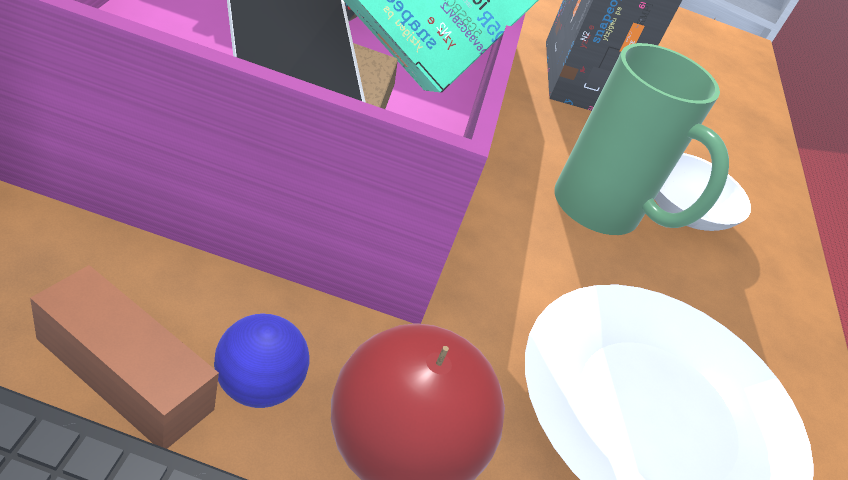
* **farther target (the ball at [261, 360], the mug at [642, 143]):** The mug.
* **the block at [125, 356] camera range:** 31.6 cm.
* **more distant: the surface at [272, 361] or the plate at [658, 392]:** The plate at [658, 392].
* **estimated depth of the surface at [435, 466]:** 29.4 cm.
